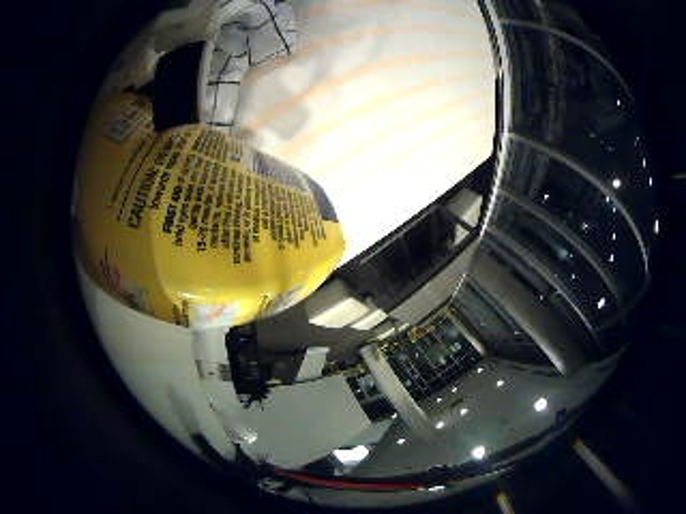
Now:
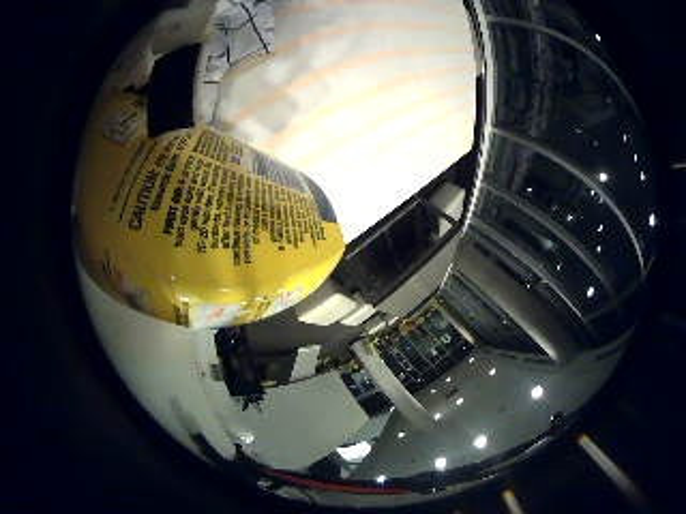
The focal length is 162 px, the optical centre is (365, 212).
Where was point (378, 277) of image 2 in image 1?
[392, 283]
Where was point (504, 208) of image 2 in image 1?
[521, 216]
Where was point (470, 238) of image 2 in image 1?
[486, 246]
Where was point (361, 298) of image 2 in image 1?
[373, 303]
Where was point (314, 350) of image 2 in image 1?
[321, 352]
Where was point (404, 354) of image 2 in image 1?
[412, 361]
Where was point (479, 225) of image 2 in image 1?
[495, 233]
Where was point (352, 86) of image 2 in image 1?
[372, 91]
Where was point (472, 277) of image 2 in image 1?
[486, 286]
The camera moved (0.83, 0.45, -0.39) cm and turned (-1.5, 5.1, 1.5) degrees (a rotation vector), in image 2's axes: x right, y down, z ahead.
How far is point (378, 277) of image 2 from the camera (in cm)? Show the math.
In image 1: (392, 283)
Lens distortion: small
Corrected for the turn = (392, 283) rotated by (1.5, -5.1, -1.5) degrees = (379, 277)
Shift in x = 379 - 378 = 1 px, too small to triangulate
Estimated depth: about 217.2 cm
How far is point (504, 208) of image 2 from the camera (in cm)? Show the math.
In image 1: (521, 216)
Lens distortion: too large to triangulate
Estimated depth: about 242.7 cm
